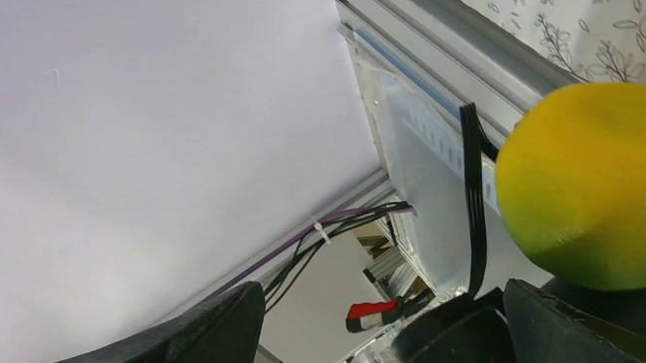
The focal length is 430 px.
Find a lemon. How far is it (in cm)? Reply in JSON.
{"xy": [624, 164], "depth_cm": 12.8}
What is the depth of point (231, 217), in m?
0.46
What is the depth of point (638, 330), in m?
0.17
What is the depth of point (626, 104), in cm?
13.7
